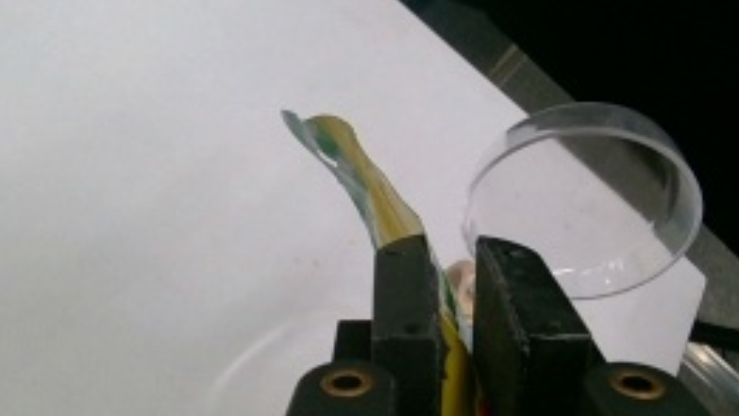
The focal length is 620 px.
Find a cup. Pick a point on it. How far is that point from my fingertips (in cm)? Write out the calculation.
Where the fingertips would meet: at (446, 315), depth ≈ 11.2 cm
Cup: at (584, 188), depth ≈ 21.7 cm
Forward = object depth - fingertip depth = 21.7 - 11.2 = 10.5 cm
Right of the fingertips ≈ 5.9 cm
Down from the fingertips ≈ -3.9 cm
Distance = √(forward² + right² + down²) = √(10.5² + 5.9² + (-3.9)²) = 12.7 cm
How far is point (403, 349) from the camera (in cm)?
8.0
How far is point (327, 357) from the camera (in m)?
0.312
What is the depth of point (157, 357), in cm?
27.7
